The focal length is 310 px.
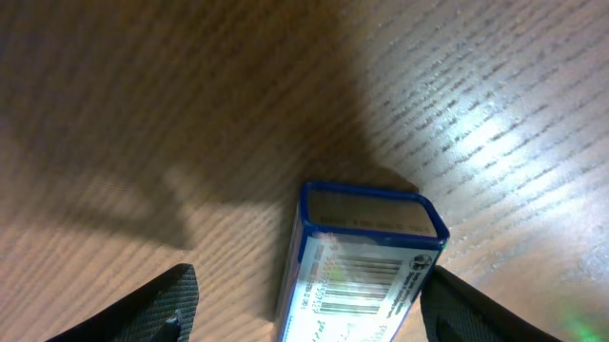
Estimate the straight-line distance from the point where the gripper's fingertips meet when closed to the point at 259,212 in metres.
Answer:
0.025

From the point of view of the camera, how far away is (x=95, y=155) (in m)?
0.085

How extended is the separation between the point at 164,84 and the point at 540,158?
0.346ft

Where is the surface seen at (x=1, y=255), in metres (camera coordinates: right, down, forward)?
(-0.104, 0.029, 0.104)

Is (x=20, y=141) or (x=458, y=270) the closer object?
(x=20, y=141)

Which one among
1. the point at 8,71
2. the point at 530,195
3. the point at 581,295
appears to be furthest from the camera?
the point at 581,295

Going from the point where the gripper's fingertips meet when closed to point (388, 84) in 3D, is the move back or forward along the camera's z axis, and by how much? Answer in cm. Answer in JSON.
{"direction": "back", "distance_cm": 1.9}

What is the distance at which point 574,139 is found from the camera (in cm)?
8.6

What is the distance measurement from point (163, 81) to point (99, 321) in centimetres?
5.4

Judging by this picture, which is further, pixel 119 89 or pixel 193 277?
pixel 193 277

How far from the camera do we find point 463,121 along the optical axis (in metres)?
0.082

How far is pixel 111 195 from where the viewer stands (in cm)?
9.2

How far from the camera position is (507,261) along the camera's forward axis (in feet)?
0.366

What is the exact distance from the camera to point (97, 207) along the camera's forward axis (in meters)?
0.095

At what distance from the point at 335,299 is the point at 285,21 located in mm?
74

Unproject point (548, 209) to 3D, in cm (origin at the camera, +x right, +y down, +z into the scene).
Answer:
(7.9, 1.2, 9.9)

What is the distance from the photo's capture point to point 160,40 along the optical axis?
70mm

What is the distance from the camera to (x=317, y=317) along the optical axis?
9.2cm

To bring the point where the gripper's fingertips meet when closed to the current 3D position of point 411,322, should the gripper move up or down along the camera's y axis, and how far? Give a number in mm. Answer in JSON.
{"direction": "down", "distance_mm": 31}

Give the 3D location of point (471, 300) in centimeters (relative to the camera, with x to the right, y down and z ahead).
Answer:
(3.7, 2.9, 6.9)

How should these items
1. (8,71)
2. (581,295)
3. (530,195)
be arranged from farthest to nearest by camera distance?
1. (581,295)
2. (530,195)
3. (8,71)

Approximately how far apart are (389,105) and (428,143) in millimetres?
17

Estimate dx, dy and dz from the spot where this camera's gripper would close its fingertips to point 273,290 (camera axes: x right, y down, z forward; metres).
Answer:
(-0.012, 0.012, 0.022)

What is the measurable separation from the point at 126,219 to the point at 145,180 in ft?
0.059

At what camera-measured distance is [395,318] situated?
3.68 inches

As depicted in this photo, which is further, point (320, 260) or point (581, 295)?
point (581, 295)
